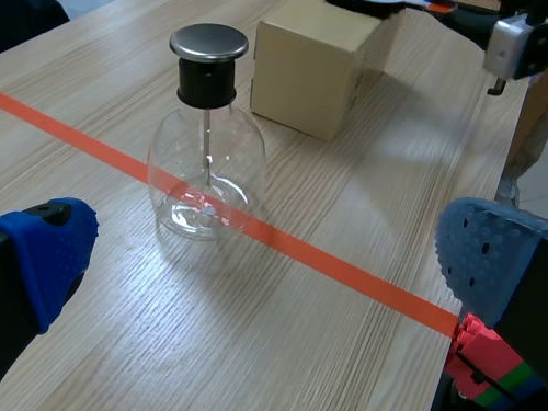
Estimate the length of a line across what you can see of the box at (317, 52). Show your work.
Actual size ≈ 13.0 cm
Edges: (268, 118), (348, 11)
Size in pixels = sqrt((348 - 268)^2 + (118 - 11)^2) = 134 px
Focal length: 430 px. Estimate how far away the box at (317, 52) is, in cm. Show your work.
Distance from the camera = focal length * actual size / size in pixels = 430 * 13.0 / 134 = 41.7 cm
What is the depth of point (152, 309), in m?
0.307
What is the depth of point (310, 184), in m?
0.399
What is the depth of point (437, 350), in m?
0.292
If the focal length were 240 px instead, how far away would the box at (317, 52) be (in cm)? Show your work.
Distance from the camera = focal length * actual size / size in pixels = 240 * 13.0 / 134 = 23.3 cm
